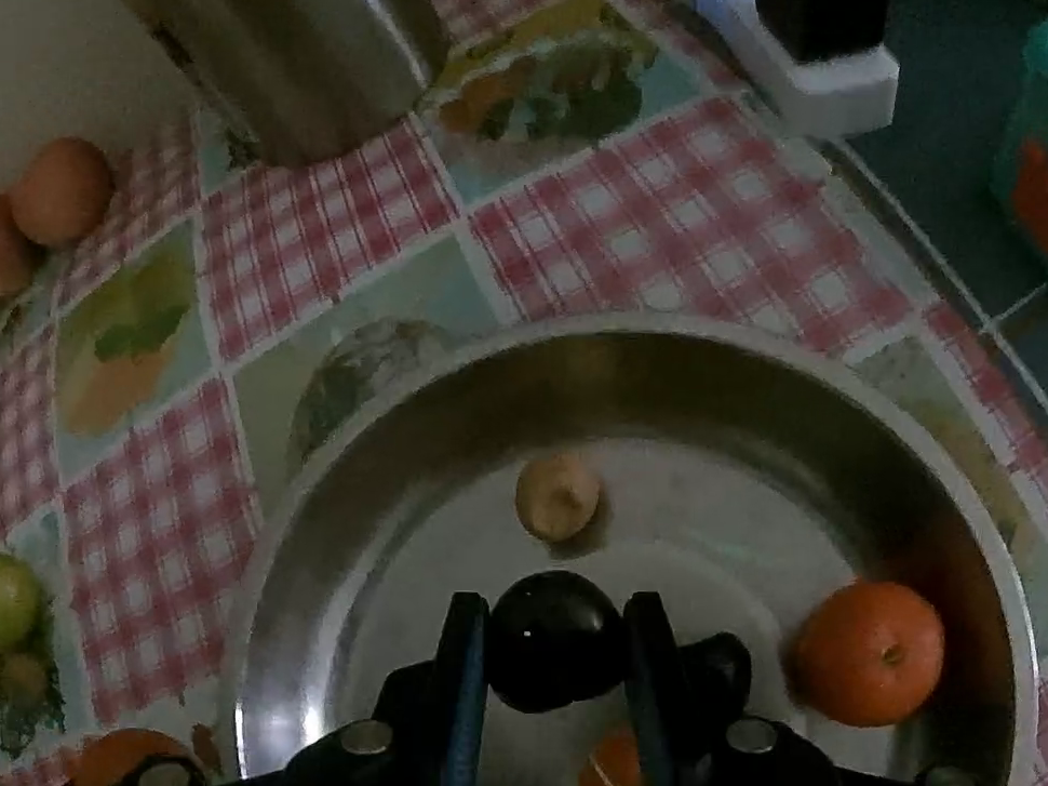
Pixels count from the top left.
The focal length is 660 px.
**With respect to the camera, is the dark round fruit at 553,640 moved farther or closer when it's brought to the small tan fruit at 556,494?**
farther

**The dark round fruit at 553,640 is fixed. To meet it, should the white power strip go farther from the camera or closer to the camera? Reply with one of those two words.**
closer

**Judging by the image, which way, down or up, should the white power strip go to reach the small tan fruit at 556,494?**
down

**If the dark round fruit at 553,640 were picked up and set down at the white power strip, which way would it have moved across the image: left or right?**
right

**Which way must the small tan fruit at 556,494 move to reach the white power strip, left or right?**
right

